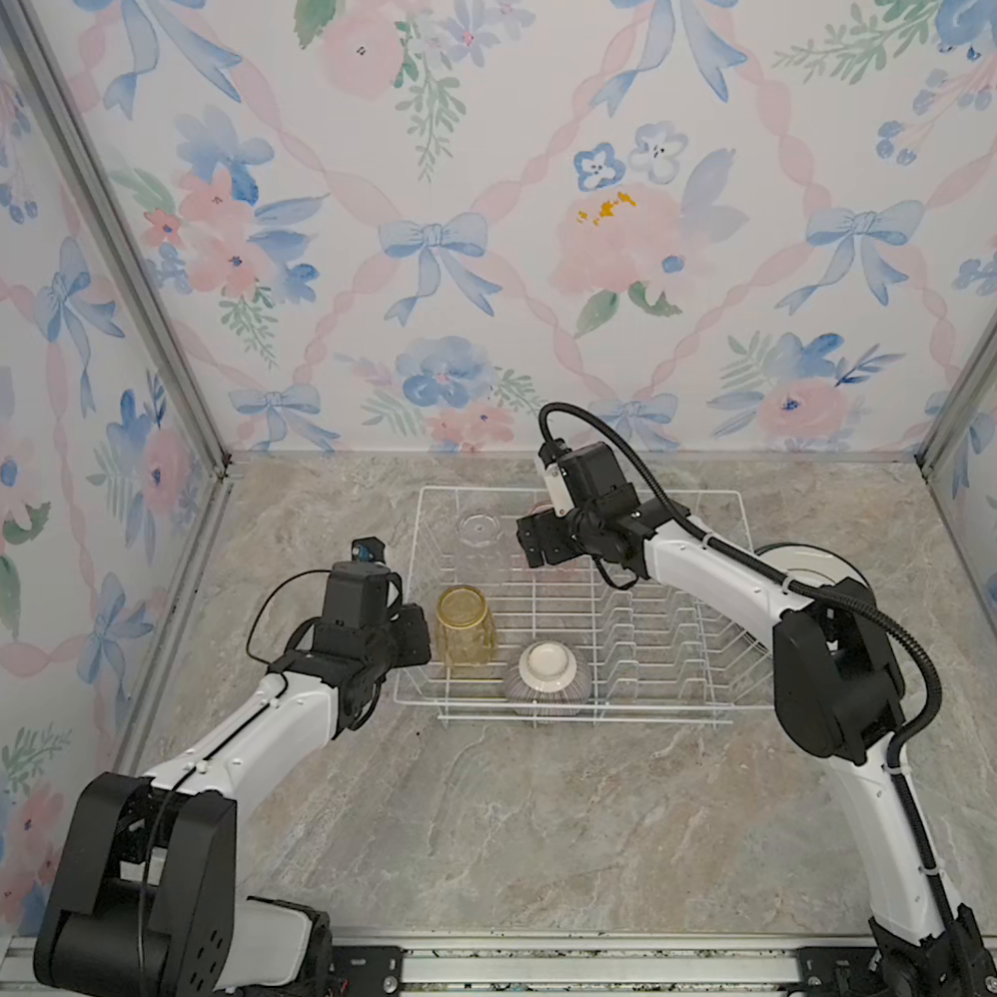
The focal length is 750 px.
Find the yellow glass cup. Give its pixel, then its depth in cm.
(467, 637), 92.2 cm
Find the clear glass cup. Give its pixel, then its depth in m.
(477, 521), 1.006 m
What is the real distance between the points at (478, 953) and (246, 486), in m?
0.78
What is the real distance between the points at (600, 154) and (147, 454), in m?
0.74
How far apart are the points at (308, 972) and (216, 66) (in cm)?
93.2
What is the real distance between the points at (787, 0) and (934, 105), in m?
0.22
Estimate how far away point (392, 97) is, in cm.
84.7
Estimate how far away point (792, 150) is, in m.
0.89
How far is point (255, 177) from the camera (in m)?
0.92
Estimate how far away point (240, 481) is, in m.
1.21
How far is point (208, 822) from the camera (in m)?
0.44
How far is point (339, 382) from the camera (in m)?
1.15
